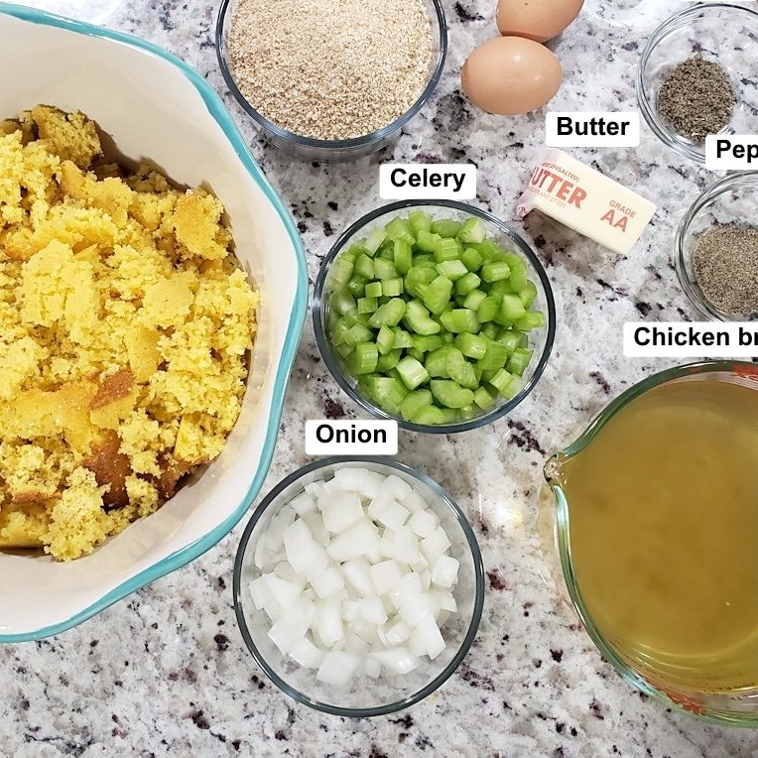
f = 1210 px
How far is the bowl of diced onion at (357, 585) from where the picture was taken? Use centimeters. approx. 61.4 centimeters
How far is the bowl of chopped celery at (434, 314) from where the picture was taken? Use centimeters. approx. 62.0 centimeters
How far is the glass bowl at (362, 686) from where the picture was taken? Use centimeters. approx. 62.4 centimeters
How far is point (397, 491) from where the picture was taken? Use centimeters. approx. 62.6 centimeters
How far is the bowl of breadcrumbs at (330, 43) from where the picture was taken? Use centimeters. approx. 63.3 centimeters
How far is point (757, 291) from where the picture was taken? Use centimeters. approx. 67.0 centimeters
